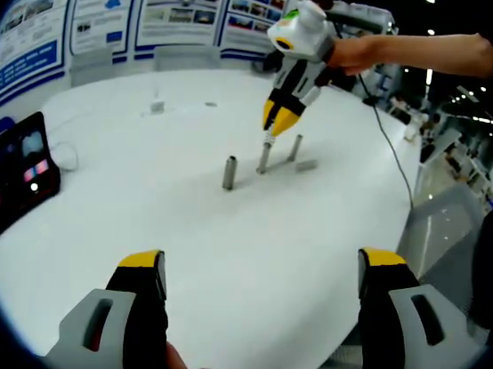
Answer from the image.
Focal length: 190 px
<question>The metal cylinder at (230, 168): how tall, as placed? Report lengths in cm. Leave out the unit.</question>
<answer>5.4</answer>
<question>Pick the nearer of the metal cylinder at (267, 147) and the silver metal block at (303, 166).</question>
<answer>metal cylinder</answer>
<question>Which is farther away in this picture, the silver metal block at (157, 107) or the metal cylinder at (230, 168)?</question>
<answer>silver metal block</answer>
